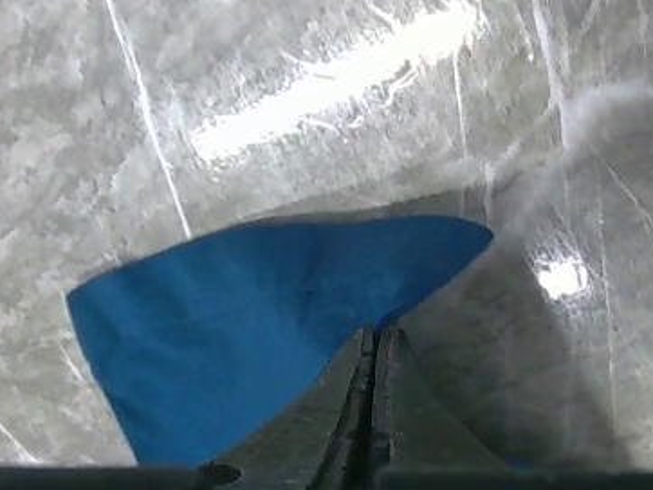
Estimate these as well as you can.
> depth from camera for the spot at pixel (242,406)
24.7 centimetres
> distance from camera to the spot at pixel (78,13)?
20.8 centimetres
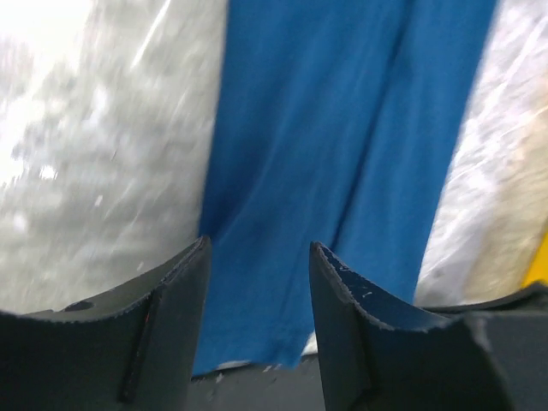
> depth from camera for the spot at pixel (366,137)
23.5 centimetres
> distance from camera to the spot at pixel (515,164)?
35.3 centimetres
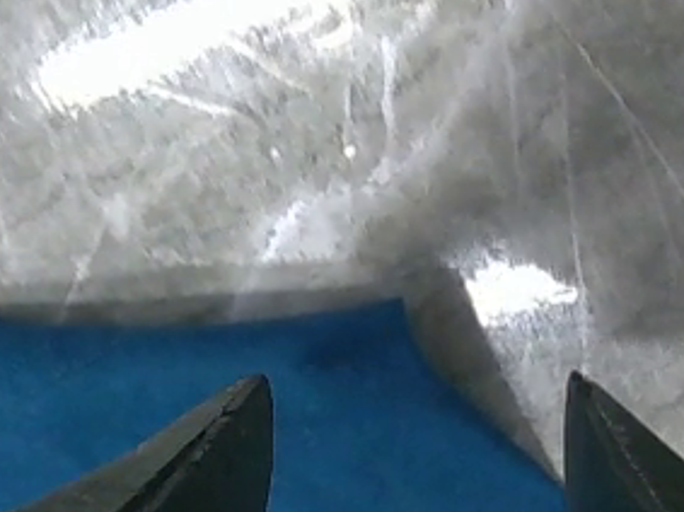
> depth from camera for the spot at pixel (576,80)
14.0 centimetres
> distance from camera to the spot at pixel (540,167)?
14.8 centimetres
